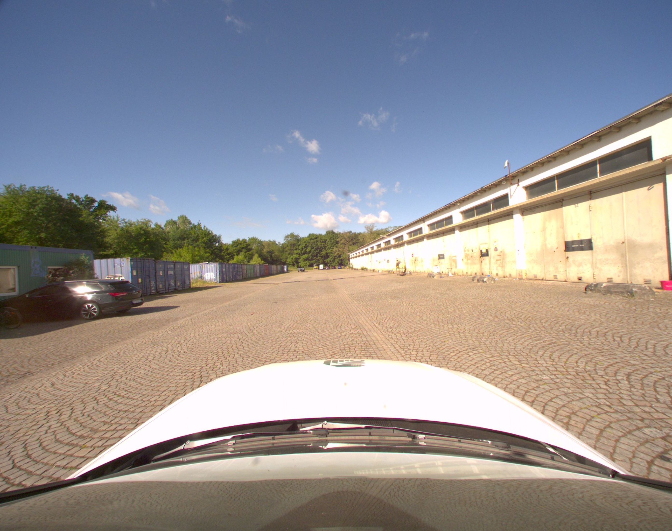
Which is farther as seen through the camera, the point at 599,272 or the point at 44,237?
the point at 44,237

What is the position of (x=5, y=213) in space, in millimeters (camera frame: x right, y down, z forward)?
(-38127, -5661, 28581)

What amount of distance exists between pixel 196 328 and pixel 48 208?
131ft

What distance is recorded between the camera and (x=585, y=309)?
20.2ft

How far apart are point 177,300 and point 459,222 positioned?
19.1 metres

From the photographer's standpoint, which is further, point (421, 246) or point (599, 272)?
point (421, 246)

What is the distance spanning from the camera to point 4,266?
1003cm

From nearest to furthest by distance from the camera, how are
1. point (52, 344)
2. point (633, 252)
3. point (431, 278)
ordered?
point (52, 344), point (633, 252), point (431, 278)

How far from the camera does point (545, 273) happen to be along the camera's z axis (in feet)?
39.6

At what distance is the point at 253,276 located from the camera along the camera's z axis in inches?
1892

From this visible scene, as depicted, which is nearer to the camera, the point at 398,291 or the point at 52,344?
the point at 52,344

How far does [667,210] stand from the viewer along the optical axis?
25.0 feet

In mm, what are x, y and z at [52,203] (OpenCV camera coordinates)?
(-35187, -7241, 30705)

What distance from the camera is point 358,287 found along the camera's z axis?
1706 centimetres

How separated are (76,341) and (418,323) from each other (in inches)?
328

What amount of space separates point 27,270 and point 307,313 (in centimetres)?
1266

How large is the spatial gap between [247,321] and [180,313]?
4245mm

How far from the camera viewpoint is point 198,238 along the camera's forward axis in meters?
69.9

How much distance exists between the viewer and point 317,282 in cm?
2553

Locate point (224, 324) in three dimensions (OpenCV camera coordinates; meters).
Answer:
(-3.27, 1.69, 7.09)

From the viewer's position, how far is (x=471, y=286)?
12369 millimetres

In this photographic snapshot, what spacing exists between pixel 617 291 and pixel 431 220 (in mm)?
17320

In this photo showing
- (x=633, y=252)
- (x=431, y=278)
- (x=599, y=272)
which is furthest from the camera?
(x=431, y=278)
